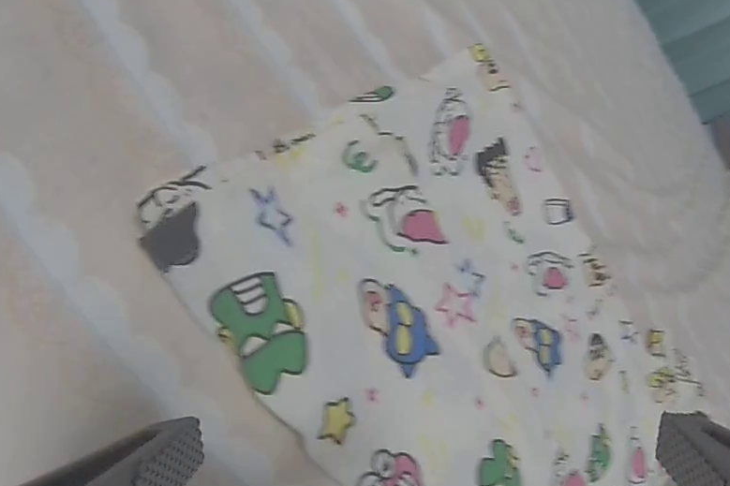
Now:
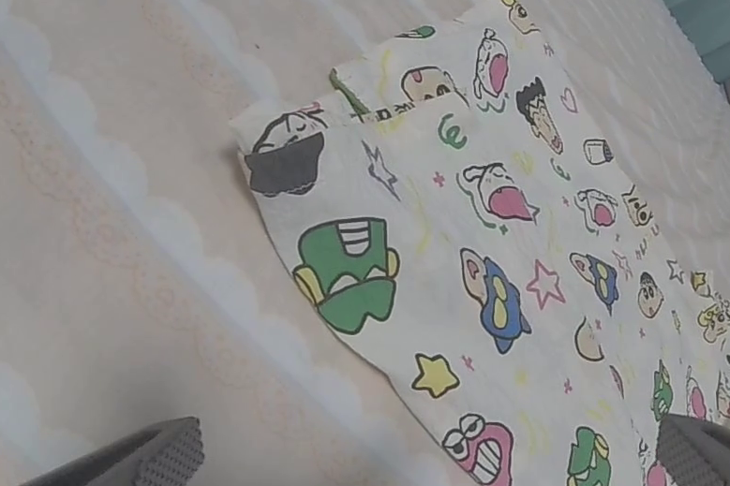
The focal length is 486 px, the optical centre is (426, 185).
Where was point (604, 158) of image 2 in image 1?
[565, 218]
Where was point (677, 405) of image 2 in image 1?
[615, 463]
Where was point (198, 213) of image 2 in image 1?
[127, 291]
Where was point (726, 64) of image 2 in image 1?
[717, 103]
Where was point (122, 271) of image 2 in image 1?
[53, 346]
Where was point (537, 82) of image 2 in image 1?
[500, 142]
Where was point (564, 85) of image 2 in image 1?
[530, 144]
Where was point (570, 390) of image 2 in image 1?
[492, 462]
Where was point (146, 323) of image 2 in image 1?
[73, 395]
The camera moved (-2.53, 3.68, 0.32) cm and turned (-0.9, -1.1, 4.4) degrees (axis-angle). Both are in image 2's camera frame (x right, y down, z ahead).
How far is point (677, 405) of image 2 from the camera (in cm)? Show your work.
Match in image 1: (615, 463)
Lens distortion: too large to triangulate
Estimated depth ≈ 37.2 cm
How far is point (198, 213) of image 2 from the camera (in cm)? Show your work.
Match in image 1: (127, 291)
Lens distortion: too large to triangulate
Estimated depth ≈ 16.7 cm
